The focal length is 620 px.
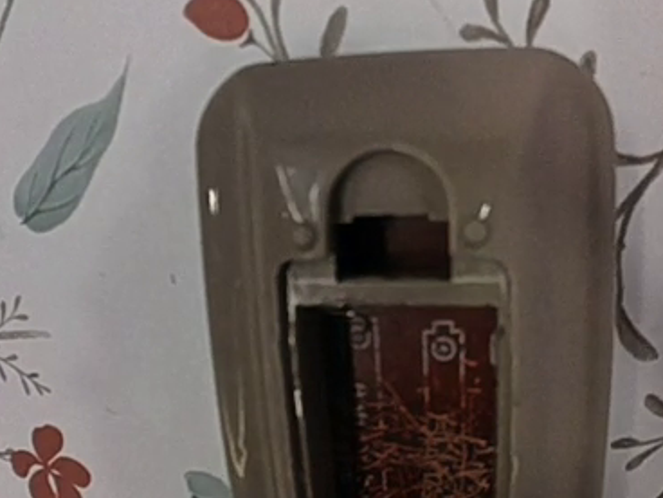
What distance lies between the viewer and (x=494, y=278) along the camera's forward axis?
0.065 metres

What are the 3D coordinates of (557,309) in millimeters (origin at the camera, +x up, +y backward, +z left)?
(-7, -64, -25)

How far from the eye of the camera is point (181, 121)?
3.52 inches

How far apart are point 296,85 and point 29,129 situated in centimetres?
5.2

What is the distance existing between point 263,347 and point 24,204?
5.3cm

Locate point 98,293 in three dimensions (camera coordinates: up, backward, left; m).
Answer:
(-0.007, -0.096, 0.038)

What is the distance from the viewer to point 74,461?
4.02 inches

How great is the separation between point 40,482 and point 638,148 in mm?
120

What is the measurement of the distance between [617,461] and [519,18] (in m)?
0.071

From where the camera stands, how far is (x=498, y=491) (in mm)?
69

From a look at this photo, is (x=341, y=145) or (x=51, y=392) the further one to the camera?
(x=51, y=392)

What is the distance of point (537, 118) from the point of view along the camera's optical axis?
0.206 feet

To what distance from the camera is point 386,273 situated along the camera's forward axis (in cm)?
7.0

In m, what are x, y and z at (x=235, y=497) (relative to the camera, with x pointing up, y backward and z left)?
(-0.033, -0.078, 0.014)

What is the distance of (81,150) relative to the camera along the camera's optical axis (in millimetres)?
92

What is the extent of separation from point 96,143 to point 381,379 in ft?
0.186

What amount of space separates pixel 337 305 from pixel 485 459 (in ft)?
0.088

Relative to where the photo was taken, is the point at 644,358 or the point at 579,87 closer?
the point at 579,87

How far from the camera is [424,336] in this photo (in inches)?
2.84

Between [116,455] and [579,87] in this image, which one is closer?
[579,87]

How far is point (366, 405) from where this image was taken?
7.6cm
